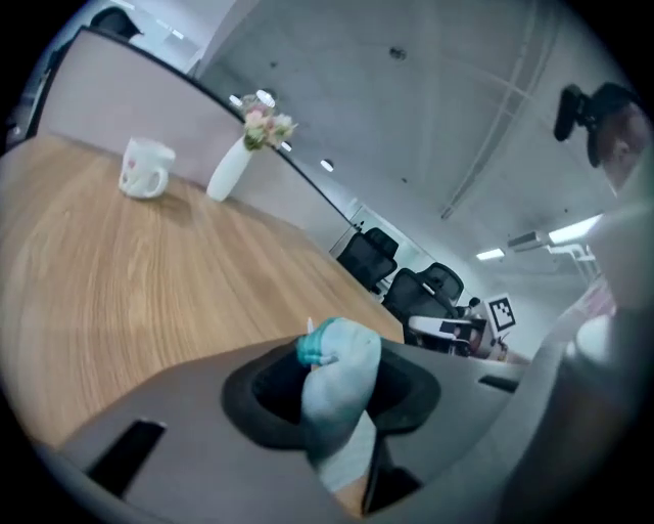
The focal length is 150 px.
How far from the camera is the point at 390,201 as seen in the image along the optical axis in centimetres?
489.5

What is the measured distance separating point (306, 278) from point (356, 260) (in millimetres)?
1056

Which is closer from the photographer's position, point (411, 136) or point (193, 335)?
point (193, 335)

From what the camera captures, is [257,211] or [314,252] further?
[314,252]

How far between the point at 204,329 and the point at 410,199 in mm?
5692

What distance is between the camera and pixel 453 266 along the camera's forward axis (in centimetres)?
396.8

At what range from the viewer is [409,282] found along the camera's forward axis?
3.198 ft

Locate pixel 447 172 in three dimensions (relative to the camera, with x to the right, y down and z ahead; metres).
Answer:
(2.671, -1.958, 2.685)

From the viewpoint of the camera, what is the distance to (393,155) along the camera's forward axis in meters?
3.506

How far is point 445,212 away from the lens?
3.834 m

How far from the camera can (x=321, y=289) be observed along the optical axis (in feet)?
1.443

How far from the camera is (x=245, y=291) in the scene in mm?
230

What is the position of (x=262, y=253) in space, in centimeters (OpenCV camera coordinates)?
(-16.5, -1.5, 36.7)

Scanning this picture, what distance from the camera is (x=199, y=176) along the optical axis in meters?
0.379

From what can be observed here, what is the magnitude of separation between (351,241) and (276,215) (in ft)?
2.939

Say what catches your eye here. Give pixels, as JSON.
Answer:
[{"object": "pouch", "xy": [341, 384]}]

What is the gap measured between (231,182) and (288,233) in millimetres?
313

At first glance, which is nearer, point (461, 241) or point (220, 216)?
point (220, 216)
